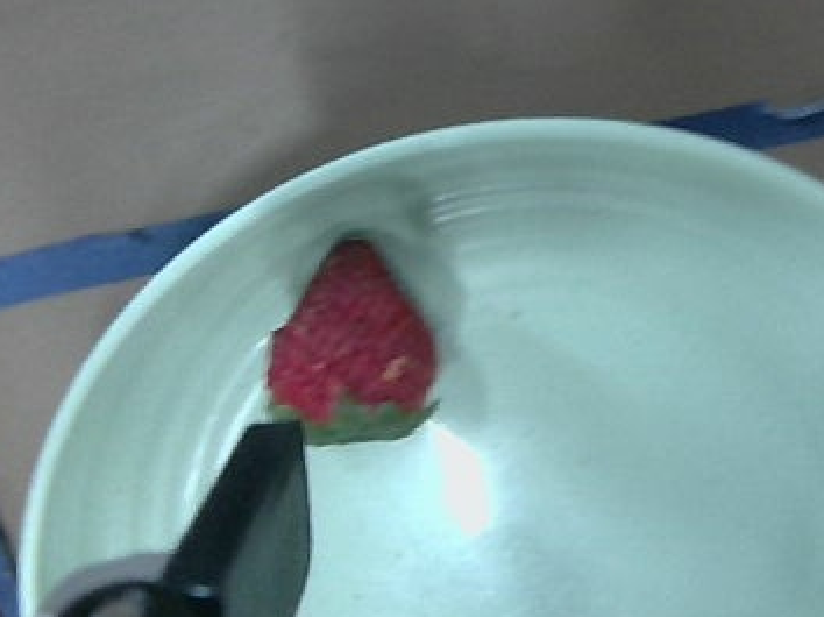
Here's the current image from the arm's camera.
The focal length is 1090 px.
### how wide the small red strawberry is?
Around 2.8 centimetres

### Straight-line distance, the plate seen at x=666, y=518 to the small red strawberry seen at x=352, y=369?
Around 7.8 centimetres

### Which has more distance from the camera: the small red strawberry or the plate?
The plate

